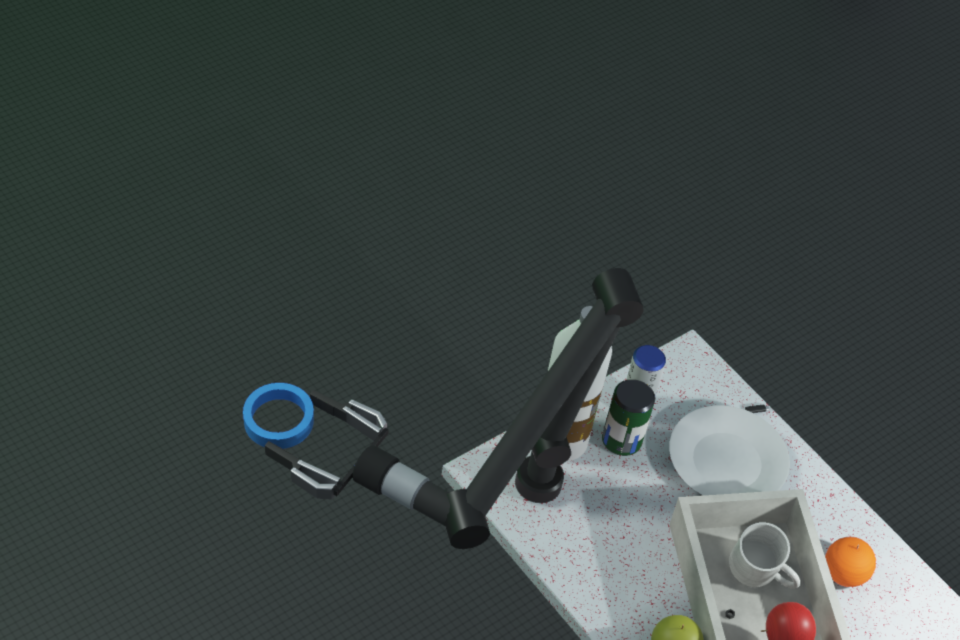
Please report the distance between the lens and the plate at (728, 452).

I'd say 297 cm.

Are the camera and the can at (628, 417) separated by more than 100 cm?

Yes

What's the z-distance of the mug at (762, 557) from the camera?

About 282 cm from the camera.

